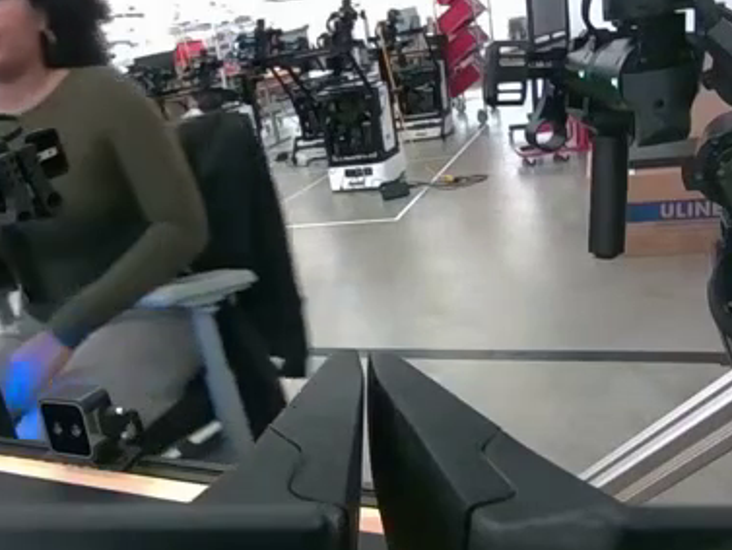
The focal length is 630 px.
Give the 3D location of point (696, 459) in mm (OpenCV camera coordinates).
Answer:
(151, 85, 305)

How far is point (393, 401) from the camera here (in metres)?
0.085

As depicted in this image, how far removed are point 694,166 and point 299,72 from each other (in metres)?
3.473

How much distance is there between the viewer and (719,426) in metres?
0.299

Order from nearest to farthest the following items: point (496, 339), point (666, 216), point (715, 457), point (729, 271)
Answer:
point (715, 457) < point (729, 271) < point (496, 339) < point (666, 216)

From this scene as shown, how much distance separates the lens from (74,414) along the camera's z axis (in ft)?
1.454

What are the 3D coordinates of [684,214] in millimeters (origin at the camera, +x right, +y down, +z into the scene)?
(1147, -220, 2385)

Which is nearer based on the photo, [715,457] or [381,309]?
[715,457]

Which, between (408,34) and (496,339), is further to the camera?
(408,34)

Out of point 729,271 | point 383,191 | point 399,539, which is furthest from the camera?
point 383,191

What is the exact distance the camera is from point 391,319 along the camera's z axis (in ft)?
7.236

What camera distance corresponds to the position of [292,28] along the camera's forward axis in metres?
3.797

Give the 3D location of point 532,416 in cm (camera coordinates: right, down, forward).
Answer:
(42.3, 36.3, 166.4)

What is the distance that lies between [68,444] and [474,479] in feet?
1.538

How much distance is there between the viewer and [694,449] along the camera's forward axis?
0.306 m

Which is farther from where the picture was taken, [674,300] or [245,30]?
[245,30]

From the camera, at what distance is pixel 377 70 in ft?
11.942

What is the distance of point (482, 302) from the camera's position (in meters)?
2.291

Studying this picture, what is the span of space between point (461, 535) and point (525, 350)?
6.440 ft

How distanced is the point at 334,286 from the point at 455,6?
88.23 inches

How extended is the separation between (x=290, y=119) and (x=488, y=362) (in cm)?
248.2

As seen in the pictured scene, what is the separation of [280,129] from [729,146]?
3.646 metres

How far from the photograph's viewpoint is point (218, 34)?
3833mm
